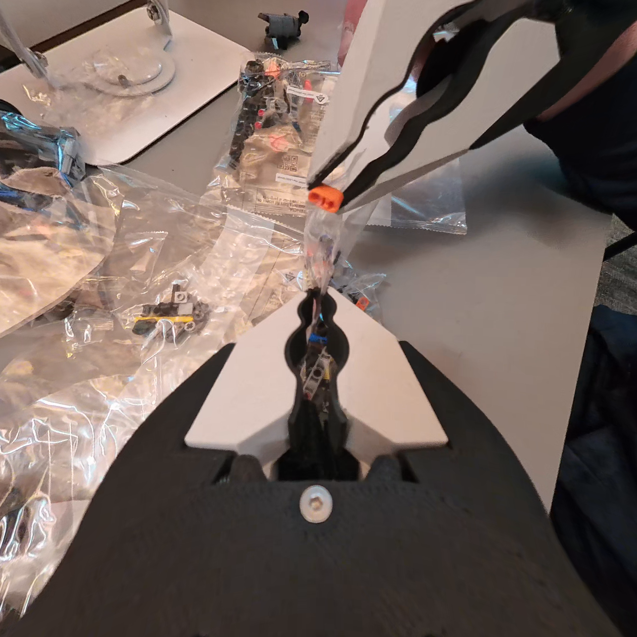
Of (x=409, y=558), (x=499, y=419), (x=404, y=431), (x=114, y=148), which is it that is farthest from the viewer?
(x=114, y=148)

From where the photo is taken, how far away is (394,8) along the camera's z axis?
8.8cm

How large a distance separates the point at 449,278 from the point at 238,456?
21.6 cm

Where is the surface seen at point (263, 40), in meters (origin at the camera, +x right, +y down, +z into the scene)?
(-0.066, -0.333, 0.320)

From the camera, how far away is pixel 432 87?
130mm

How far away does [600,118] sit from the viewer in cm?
19.8

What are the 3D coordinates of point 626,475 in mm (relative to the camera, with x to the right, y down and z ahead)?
(294, 149, 254)

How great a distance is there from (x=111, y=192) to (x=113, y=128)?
0.07 m

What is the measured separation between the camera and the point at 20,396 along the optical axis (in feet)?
0.50

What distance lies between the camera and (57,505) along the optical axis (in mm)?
139

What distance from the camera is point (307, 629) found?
37mm

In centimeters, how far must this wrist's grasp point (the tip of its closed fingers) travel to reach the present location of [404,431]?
9.9

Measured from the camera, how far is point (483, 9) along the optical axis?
104 millimetres

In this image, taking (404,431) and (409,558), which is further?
(404,431)

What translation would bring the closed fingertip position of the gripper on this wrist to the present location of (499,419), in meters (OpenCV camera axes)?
(0.125, 0.085, 0.034)

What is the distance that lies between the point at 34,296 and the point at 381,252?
245 millimetres

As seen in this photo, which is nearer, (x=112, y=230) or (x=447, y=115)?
(x=447, y=115)

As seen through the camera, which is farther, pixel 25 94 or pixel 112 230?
pixel 25 94

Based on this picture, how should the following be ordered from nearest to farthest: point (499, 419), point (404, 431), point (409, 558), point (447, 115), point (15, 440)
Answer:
point (409, 558), point (404, 431), point (447, 115), point (15, 440), point (499, 419)

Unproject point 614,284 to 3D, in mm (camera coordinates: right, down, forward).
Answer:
(1234, -140, 1114)

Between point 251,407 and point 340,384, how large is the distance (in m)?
0.03

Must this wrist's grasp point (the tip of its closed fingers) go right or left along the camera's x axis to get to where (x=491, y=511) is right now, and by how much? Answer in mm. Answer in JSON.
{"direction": "right", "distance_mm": 33}

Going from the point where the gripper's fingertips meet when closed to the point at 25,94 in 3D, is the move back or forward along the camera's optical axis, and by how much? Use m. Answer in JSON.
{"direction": "forward", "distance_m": 0.094}

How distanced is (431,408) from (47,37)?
0.51 m

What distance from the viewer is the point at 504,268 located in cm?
23.1

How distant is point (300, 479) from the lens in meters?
0.16

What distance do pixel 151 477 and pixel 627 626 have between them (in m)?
0.40
